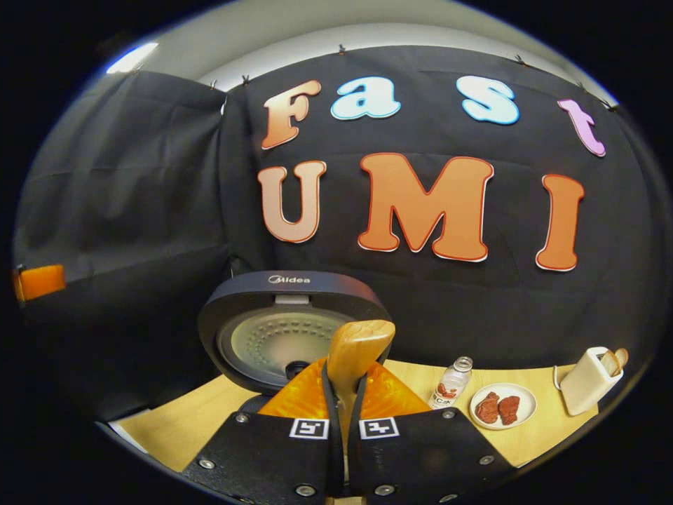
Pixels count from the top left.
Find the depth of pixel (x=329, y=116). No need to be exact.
About 25 inches
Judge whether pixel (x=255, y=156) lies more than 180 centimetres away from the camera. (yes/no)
No
